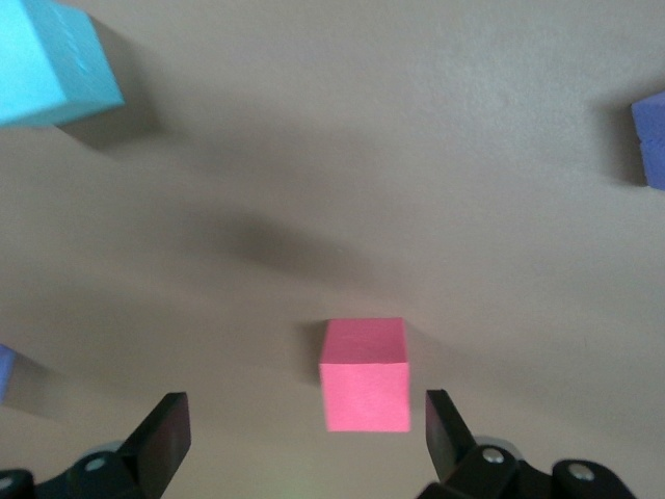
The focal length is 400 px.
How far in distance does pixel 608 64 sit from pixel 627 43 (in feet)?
0.047

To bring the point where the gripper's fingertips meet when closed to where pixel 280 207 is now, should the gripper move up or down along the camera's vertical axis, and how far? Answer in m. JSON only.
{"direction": "up", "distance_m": 0.092}

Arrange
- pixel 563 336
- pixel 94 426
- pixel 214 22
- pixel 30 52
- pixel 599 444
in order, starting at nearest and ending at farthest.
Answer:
1. pixel 30 52
2. pixel 214 22
3. pixel 563 336
4. pixel 599 444
5. pixel 94 426

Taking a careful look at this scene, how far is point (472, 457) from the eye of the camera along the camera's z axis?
0.104 metres

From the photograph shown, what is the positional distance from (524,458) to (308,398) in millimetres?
198

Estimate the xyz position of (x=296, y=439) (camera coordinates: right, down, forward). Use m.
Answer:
(-0.036, 0.174, 0.370)

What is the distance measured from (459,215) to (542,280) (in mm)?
81

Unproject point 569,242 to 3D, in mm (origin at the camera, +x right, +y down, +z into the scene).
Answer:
(168, -6, 285)

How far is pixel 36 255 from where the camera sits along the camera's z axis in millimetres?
331

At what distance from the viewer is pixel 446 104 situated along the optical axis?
264mm

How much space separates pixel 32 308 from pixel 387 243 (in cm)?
31.3

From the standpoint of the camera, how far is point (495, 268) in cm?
29.8

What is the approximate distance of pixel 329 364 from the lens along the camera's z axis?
27.1cm

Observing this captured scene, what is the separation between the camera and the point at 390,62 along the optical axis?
0.259 metres

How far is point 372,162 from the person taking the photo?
281 millimetres

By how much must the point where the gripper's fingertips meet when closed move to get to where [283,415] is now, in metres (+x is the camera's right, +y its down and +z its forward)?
(-0.036, 0.089, 0.199)

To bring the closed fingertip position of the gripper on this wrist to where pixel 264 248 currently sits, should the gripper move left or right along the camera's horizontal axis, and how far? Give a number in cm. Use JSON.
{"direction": "left", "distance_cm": 4.4}

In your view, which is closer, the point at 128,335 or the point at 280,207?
the point at 280,207

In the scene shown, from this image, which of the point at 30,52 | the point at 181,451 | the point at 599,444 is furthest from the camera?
the point at 599,444

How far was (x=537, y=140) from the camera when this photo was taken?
266 millimetres

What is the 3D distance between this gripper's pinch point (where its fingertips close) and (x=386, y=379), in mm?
118

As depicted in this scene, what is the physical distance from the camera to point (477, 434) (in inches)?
13.70

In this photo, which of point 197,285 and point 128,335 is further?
point 128,335

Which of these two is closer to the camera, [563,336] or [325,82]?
[325,82]

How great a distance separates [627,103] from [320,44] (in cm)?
19.9

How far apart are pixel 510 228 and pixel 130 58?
0.290m

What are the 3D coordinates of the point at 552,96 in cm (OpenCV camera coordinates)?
(14.0, -10.0, 25.6)
